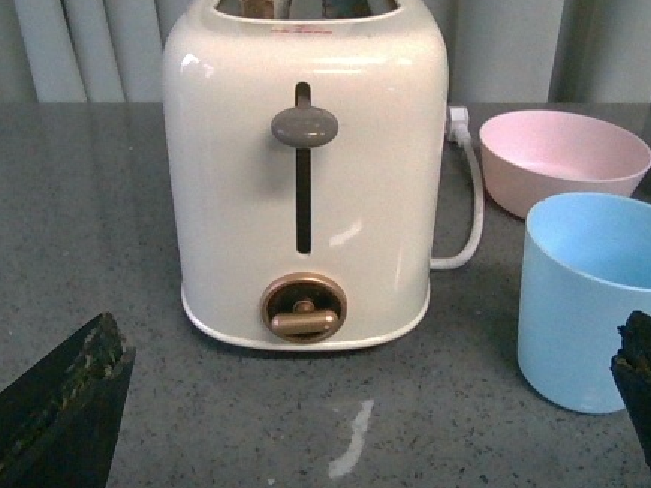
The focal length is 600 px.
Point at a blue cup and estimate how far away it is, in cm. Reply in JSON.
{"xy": [605, 255], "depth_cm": 29.6}
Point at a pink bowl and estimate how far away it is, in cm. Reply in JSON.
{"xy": [539, 153], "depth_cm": 48.4}
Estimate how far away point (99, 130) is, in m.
0.557
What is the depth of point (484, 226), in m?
0.413
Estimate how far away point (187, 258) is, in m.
0.283
